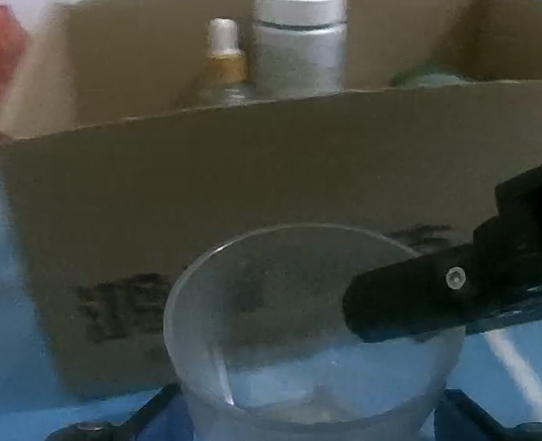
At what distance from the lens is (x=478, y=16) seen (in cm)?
39.8

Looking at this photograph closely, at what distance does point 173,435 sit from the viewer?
0.12 metres

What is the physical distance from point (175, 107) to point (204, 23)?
58 mm

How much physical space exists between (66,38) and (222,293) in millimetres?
253

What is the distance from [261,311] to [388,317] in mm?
42

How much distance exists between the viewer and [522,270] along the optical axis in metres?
0.10

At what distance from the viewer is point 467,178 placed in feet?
0.66

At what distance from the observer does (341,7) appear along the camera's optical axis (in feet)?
1.06

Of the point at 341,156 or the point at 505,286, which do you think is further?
the point at 341,156

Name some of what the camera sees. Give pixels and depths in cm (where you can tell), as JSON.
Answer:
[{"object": "open cardboard box", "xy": [236, 181], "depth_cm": 17.7}, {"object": "white jar", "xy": [300, 36], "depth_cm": 32.1}, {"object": "clear glass cup", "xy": [310, 371]}, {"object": "dropper bottle", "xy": [224, 60], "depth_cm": 30.3}]

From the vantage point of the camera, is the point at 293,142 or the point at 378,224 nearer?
the point at 293,142

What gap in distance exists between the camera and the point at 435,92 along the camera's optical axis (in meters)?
0.18

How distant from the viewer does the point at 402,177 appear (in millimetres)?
194

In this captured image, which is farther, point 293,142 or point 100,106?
point 100,106

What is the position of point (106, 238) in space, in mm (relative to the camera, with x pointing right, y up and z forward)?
(-50, -5, 174)

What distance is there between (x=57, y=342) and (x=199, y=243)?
61mm

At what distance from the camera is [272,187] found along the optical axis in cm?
18.2

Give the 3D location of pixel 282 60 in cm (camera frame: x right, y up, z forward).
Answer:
(0.6, 9.2, 33.1)
